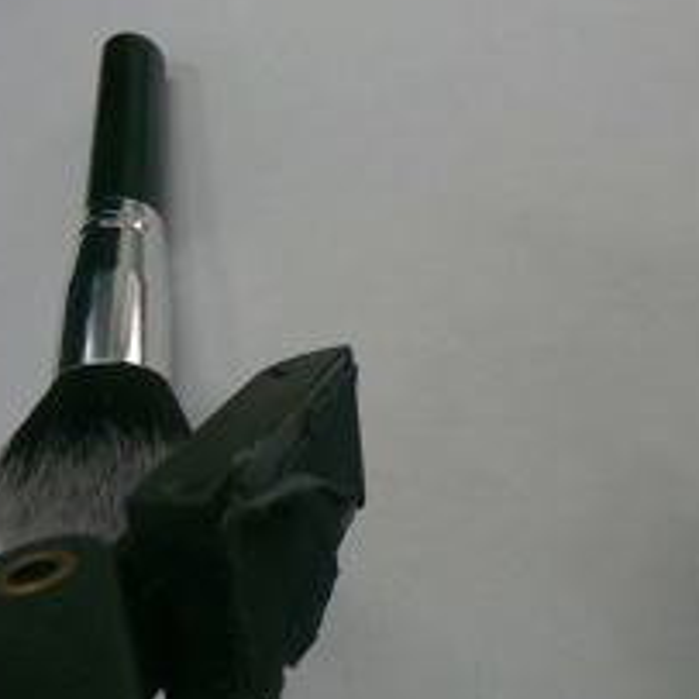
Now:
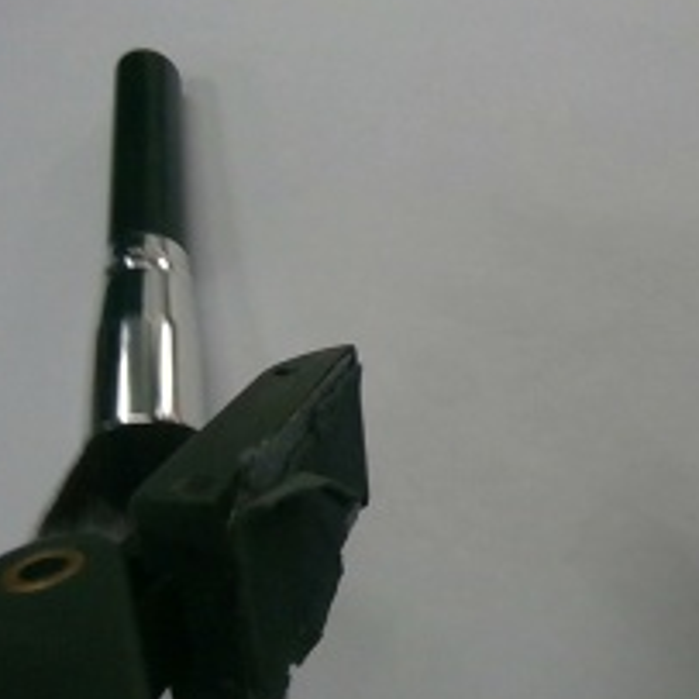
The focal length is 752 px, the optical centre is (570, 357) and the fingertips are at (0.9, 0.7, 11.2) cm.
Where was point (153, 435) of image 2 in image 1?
[117, 377]
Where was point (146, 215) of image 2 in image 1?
[124, 181]
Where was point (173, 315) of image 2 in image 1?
[145, 271]
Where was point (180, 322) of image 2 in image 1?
[150, 279]
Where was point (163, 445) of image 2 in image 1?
[126, 389]
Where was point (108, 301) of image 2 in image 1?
[82, 255]
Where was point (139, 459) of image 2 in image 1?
[101, 397]
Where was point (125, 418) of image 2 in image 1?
[90, 361]
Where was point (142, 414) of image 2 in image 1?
[108, 359]
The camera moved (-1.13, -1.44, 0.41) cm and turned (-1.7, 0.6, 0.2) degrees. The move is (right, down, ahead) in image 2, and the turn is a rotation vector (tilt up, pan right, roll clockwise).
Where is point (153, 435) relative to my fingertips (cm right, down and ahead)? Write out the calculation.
Same point in image 1: (117, 377)
Lens distortion: small
Corrected for the turn = (117, 377) rotated by (1.7, -0.6, -0.2) degrees = (106, 356)
Parallax in y = 356 − 435 = -79 px
Pixels from centre = 356 − 357 = -1 px
Depth = (focal length × move down − pixels from centre × move ahead) ÷ parallax = (752 × (-1.44) − (-1) × 0.41) ÷ (-79) = (-1082.88 − (-0.41)) ÷ (-79) = -1082.47 ÷ (-79) = 13.7 cm
Right of the camera = (x − centre x) × depth ÷ focal length = (153 − 570) × 13.7 ÷ 752 = -7.6 cm
Down from the camera = (y − centre y) × depth ÷ focal length = (435 − 357) × 13.7 ÷ 752 = 1.4 cm
From the fingertips = (right, down, depth) − fingertips = (-7.6, 1.4, 13.7) − (0.9, 0.7, 11.2) = (-8.5, 0.7, 2.5) cm
Is that point where the fingertips would close? no
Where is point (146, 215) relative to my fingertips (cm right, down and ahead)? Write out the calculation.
Same point in image 1: (124, 181)
Lens distortion: small
Corrected for the turn = (124, 181) rotated by (1.7, -0.6, -0.2) degrees = (109, 158)
Parallax in y = 158 − 215 = -57 px
Pixels from centre = 158 − 357 = -199 px
Depth = (focal length × move down − pixels from centre × move ahead) ÷ parallax = (752 × (-1.44) − (-199) × 0.41) ÷ (-57) = (-1082.88 − (-81.59)) ÷ (-57) = -1001.29 ÷ (-57) = 17.6 cm
Right of the camera = (x − centre x) × depth ÷ focal length = (146 − 570) × 17.6 ÷ 752 = -9.9 cm
Down from the camera = (y − centre y) × depth ÷ focal length = (215 − 357) × 17.6 ÷ 752 = -3.3 cm
From the fingertips = (right, down, depth) − fingertips = (-9.9, -3.3, 17.6) − (0.9, 0.7, 11.2) = (-10.8, -4.0, 6.4) cm
Is that point where the fingertips would close? no
